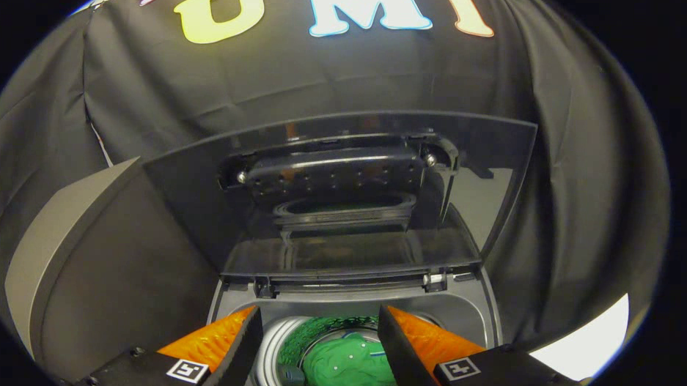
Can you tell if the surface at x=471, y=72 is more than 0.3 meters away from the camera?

yes

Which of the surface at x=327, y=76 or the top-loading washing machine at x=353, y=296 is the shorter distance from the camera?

The top-loading washing machine at x=353, y=296, by the look of it.

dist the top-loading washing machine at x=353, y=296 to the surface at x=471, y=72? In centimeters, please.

roughly 81.0 centimeters

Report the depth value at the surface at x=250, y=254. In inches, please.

Roughly 10.2 inches.

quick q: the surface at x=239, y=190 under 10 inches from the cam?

yes

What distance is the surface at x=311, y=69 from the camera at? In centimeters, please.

Depth: 61.2 centimeters.

